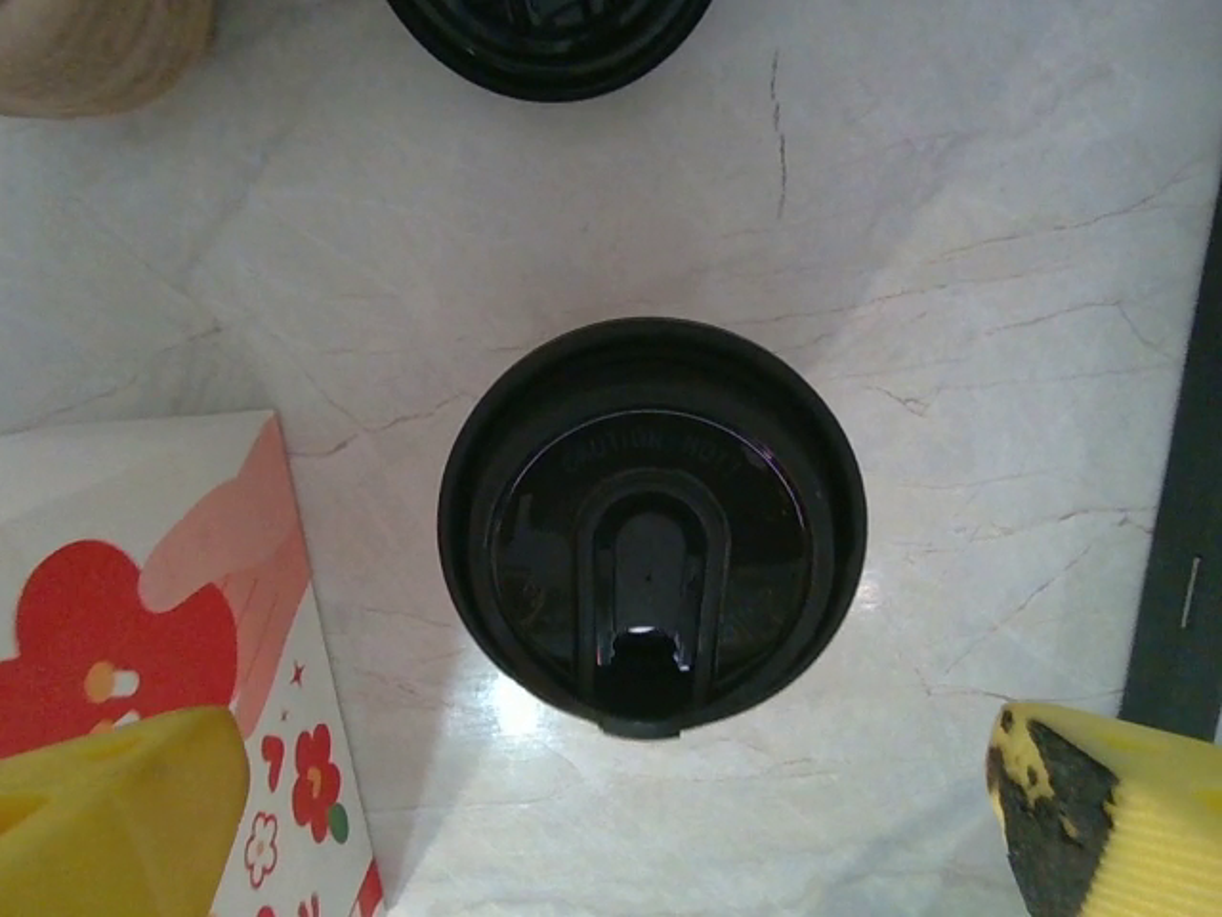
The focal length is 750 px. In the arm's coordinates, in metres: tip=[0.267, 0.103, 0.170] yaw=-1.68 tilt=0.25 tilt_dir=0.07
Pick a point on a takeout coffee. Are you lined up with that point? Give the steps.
Takeout coffee: pixel (652, 528)
Where the gripper would land: (624, 590)
Offset right in the picture ≈ 0.005 m
Offset up in the picture ≈ 0.013 m
Picture right, in the arm's axes = (cos(yaw), sin(yaw)) = (cos(-1.68), sin(-1.68)) = (-0.109, -0.994)
Picture up, in the arm's axes = (-sin(yaw), cos(yaw)) = (0.994, -0.109)
Move = offset right × picture right + offset up × picture up = 0.005 × (-0.109, -0.994) + 0.013 × (0.994, -0.109) = (0.012, -0.006) m
New position = tip + move = (0.267, 0.103) + (0.012, -0.006) = (0.279, 0.097) m
Distance to move = √(0.012² + (-0.006)²) = 0.013 m
Lined up (within 0.02 m)? 0.013 < 0.02, so yes
